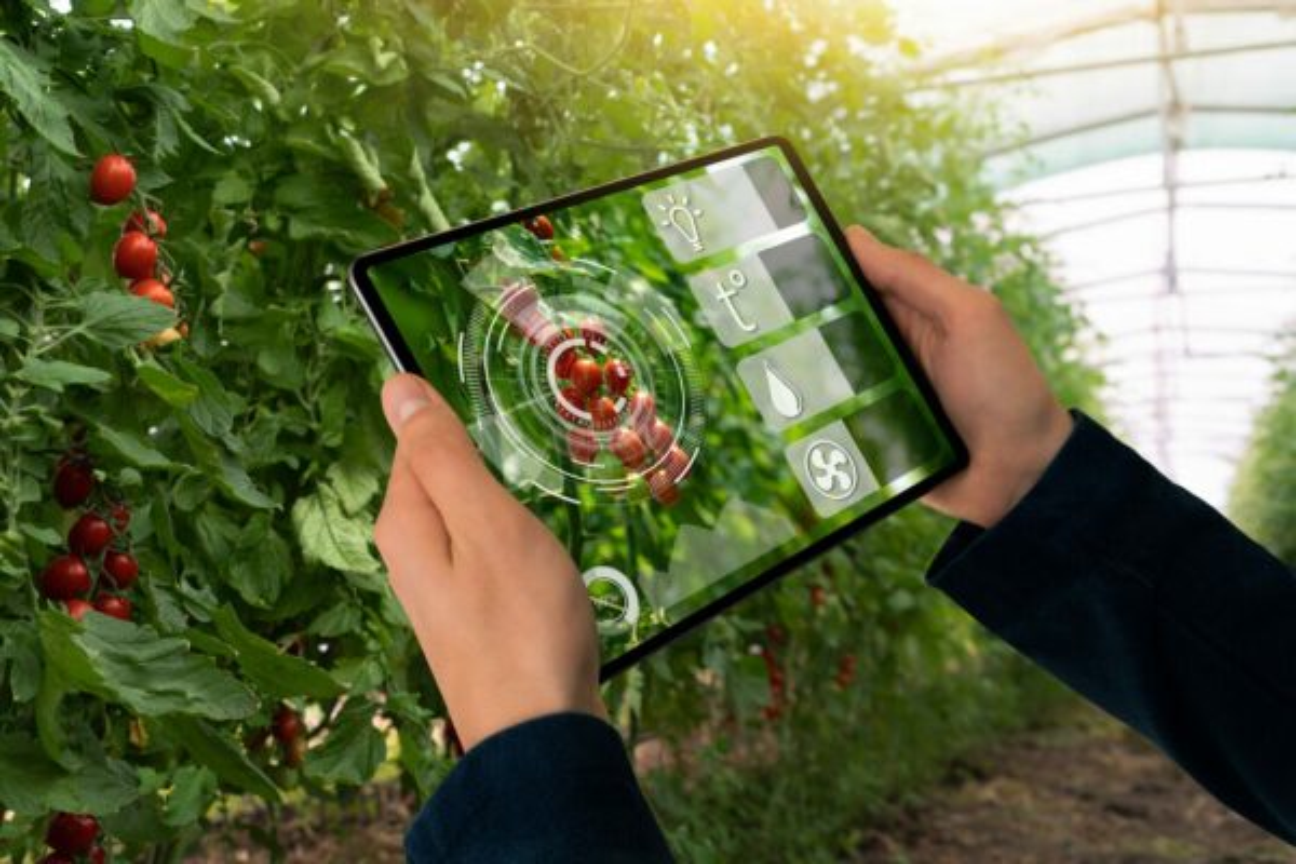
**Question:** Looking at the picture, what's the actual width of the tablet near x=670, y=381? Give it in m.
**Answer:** 0.271 m

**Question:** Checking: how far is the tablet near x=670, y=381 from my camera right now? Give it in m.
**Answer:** 1.198 m

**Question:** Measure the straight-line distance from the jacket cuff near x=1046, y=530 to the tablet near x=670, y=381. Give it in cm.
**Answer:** 20.2 cm

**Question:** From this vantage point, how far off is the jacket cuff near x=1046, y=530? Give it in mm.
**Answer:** 1227 mm

